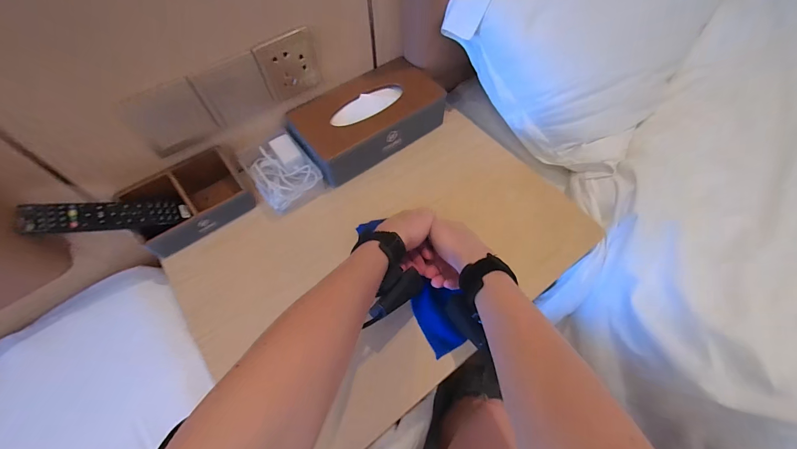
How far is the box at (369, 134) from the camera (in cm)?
56.9
